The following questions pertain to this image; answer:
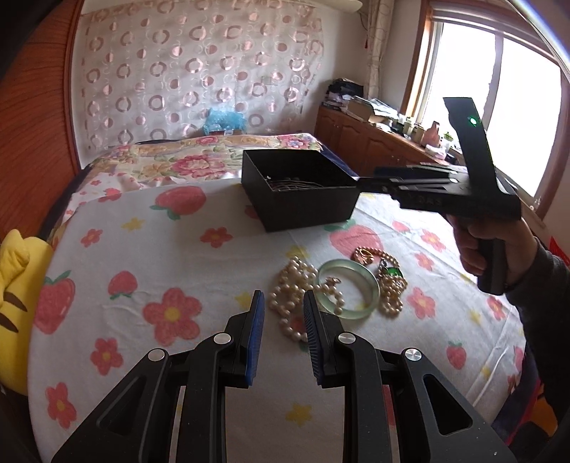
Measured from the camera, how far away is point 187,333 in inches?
6.06

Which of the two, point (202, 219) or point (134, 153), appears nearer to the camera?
point (202, 219)

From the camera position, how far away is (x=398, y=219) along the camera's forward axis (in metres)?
0.34

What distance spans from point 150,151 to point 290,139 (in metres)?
0.90

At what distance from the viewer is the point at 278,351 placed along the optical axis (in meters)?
0.16

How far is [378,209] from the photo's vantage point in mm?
348

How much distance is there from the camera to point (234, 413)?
11.5 centimetres

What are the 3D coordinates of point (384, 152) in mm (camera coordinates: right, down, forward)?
(755, -679, 1448)

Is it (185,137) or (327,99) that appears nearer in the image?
(185,137)

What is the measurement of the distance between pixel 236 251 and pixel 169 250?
0.07 meters

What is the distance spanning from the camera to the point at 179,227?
0.24m

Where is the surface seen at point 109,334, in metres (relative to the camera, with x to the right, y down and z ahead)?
(-0.152, 0.079, 0.131)

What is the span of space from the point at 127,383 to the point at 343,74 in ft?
8.59

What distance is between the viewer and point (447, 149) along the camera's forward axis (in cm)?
120.8

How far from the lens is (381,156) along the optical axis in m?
1.48

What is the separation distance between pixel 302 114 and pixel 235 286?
2267 mm

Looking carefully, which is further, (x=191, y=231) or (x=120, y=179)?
(x=120, y=179)
